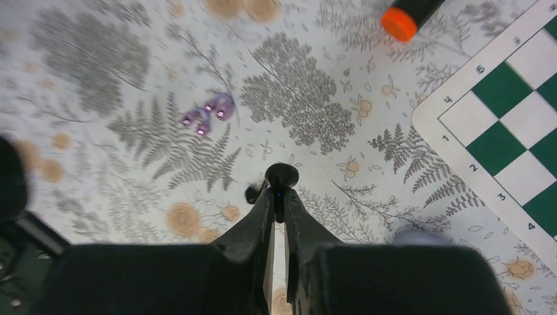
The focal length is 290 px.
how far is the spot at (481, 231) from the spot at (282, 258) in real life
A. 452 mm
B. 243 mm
B. 243 mm
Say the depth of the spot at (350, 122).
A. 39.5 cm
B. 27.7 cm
B. 27.7 cm
